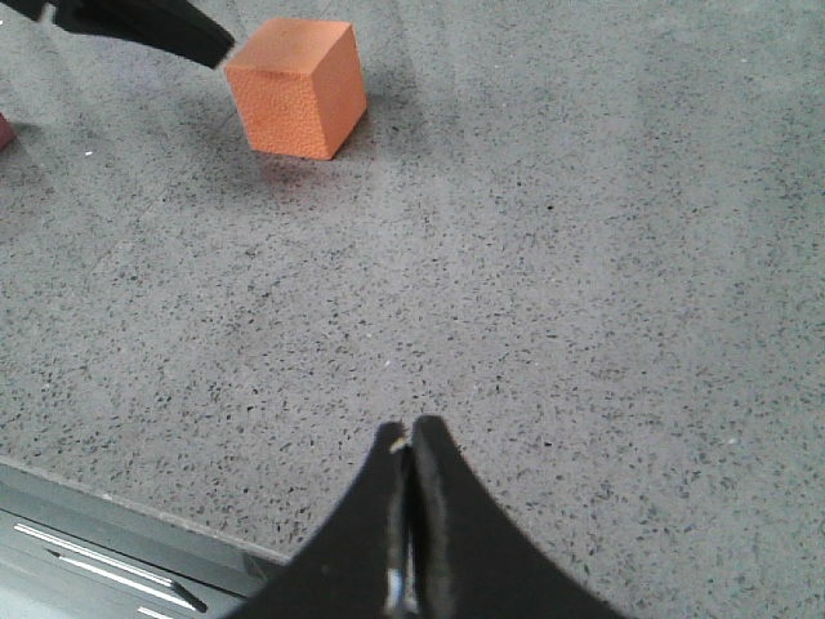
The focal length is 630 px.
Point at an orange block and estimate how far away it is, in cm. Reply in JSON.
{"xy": [297, 80], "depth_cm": 36.7}
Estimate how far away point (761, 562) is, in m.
0.220
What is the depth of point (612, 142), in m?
0.383
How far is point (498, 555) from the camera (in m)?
0.072
